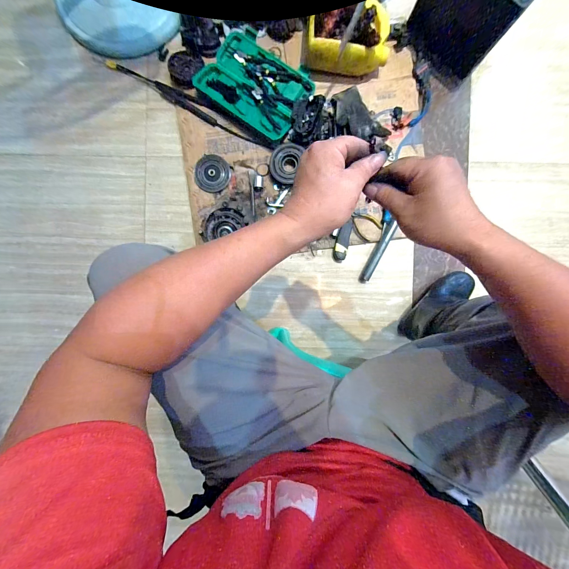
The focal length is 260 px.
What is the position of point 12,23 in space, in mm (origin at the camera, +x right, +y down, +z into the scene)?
(-878, -843, 843)

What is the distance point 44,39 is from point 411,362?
139.1 centimetres

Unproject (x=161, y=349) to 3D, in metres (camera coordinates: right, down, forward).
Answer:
(-0.111, 0.058, 0.236)

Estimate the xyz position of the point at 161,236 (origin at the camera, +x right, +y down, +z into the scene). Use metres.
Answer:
(-0.375, -0.146, 0.798)

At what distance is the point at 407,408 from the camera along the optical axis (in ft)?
1.32

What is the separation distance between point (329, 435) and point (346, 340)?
1.499 feet

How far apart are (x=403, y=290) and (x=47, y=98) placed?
126.6 cm

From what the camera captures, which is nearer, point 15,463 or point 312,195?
point 15,463

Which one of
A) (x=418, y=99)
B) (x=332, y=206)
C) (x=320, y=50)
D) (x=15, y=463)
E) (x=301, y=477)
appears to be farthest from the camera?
(x=418, y=99)

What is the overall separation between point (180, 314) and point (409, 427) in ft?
1.22

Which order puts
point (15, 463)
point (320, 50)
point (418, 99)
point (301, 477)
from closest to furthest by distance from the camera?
point (15, 463)
point (301, 477)
point (320, 50)
point (418, 99)

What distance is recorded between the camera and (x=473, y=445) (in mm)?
347

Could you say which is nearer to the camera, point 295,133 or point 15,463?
point 15,463

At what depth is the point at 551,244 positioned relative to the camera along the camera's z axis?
785mm

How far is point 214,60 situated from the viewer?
763 mm

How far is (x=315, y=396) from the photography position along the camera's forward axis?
418 millimetres

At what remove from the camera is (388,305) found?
78.5 cm

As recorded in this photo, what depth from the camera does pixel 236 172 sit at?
0.77m

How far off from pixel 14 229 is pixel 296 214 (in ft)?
3.45

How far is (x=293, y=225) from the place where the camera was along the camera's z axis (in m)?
0.25

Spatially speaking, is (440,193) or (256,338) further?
(256,338)

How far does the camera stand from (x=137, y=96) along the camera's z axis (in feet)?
2.64

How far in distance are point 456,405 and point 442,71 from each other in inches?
34.19
